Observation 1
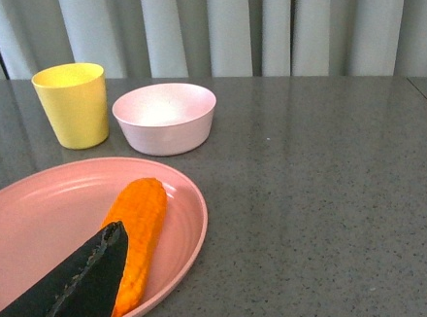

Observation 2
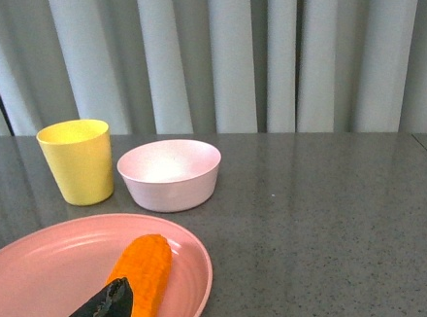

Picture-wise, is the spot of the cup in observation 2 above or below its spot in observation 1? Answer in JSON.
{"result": "below"}
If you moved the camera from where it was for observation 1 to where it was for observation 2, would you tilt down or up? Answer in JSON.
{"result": "up"}
